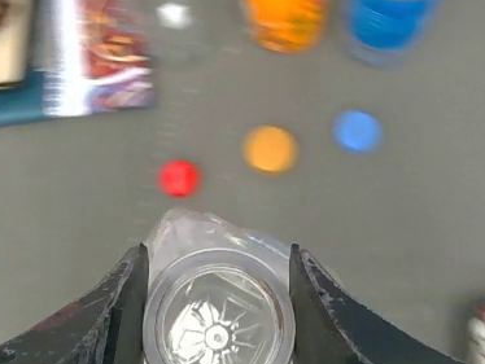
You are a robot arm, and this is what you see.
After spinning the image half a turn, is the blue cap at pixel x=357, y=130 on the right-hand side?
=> no
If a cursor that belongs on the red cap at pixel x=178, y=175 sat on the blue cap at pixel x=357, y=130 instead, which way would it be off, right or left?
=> right
